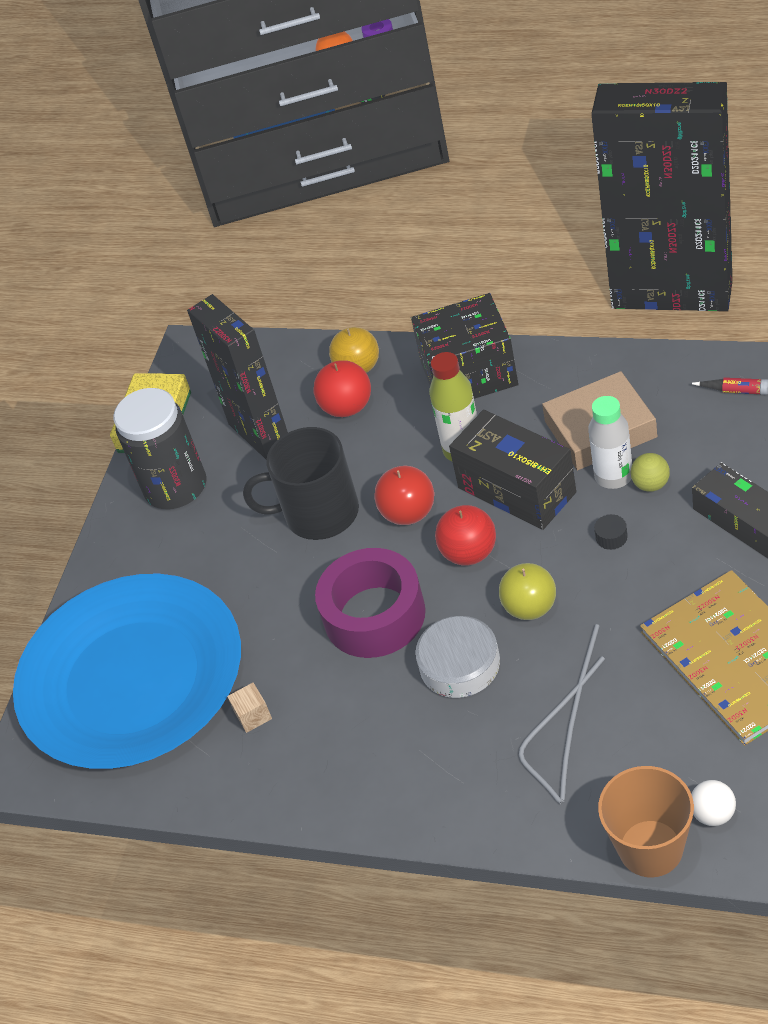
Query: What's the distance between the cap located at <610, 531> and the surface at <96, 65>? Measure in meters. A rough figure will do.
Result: 2.9 m
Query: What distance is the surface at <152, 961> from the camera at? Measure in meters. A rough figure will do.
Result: 2.6 m
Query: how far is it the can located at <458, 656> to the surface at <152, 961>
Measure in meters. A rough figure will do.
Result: 1.1 m
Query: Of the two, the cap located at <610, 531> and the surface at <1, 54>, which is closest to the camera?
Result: The cap located at <610, 531>
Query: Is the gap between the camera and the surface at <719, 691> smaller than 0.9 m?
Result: Nope
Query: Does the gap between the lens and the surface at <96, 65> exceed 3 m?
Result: Yep
